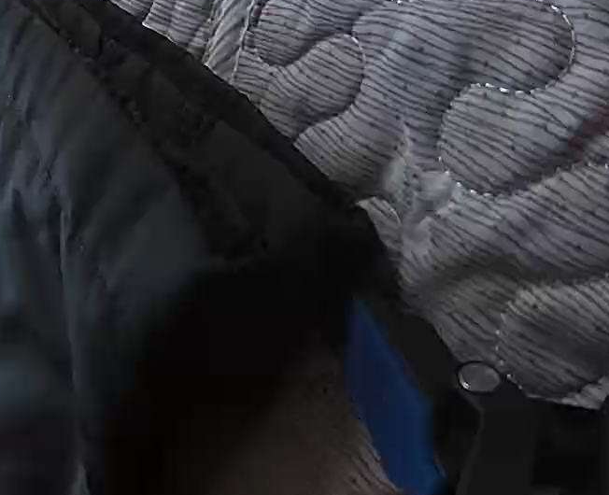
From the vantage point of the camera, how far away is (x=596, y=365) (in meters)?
0.088

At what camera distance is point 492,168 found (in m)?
0.097

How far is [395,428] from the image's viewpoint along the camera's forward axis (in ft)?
0.287

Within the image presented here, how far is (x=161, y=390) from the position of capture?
119 mm

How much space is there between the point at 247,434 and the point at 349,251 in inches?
2.18

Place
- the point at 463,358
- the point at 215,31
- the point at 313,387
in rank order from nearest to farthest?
1. the point at 463,358
2. the point at 313,387
3. the point at 215,31

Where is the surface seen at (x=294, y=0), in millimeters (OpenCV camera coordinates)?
(-1, -58, 128)

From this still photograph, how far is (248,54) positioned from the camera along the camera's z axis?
5.58 inches

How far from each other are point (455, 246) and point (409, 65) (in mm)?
36

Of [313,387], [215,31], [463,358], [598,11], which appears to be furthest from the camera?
[215,31]

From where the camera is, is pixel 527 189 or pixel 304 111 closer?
pixel 527 189

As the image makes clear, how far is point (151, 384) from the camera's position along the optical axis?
0.116m

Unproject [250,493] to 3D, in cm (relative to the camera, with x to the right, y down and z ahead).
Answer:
(-1.0, 6.2, 13.5)

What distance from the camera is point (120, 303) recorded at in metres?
0.111

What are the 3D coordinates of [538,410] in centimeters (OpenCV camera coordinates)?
(3.9, 2.8, 8.7)

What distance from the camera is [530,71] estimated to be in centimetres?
9.1

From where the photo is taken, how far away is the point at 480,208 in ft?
0.326

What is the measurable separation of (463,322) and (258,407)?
2.17 inches

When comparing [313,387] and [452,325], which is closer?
[452,325]

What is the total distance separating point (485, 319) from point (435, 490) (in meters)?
0.035

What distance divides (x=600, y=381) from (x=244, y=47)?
11.5cm

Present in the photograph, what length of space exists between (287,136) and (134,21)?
0.071 meters
